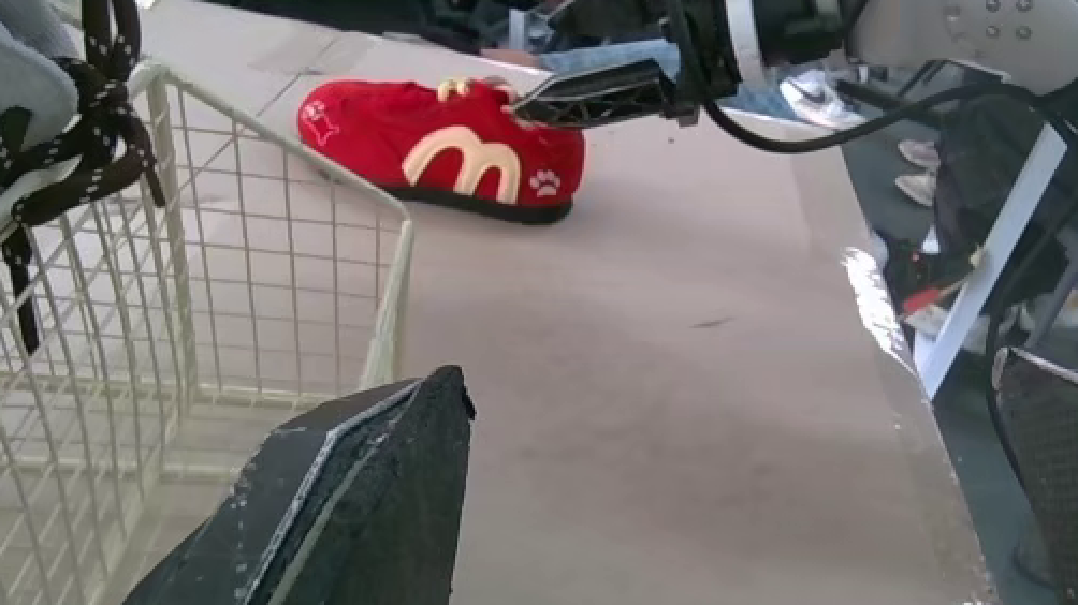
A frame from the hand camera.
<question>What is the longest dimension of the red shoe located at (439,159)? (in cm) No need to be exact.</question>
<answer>The maximum extent of the red shoe located at (439,159) is roughly 16 cm.</answer>
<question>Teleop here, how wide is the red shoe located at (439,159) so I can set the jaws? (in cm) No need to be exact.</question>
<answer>The width of the red shoe located at (439,159) is 7 cm.</answer>
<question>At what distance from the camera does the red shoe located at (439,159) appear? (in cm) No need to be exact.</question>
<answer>The red shoe located at (439,159) appears at a camera distance of 46 cm.</answer>
